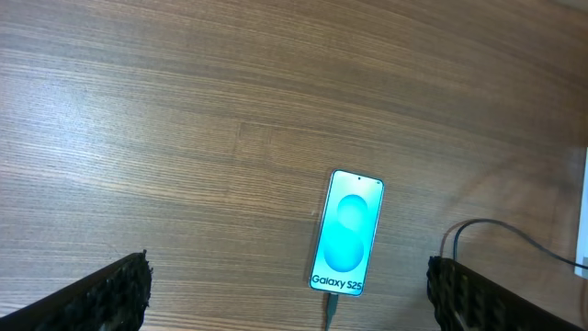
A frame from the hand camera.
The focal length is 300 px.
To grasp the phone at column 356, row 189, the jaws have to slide right.
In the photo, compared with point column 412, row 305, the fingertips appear higher.
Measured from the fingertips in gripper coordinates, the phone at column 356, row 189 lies 7.6 cm to the right, 11.6 cm down and 24.8 cm forward.
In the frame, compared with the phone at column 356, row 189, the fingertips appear lower.
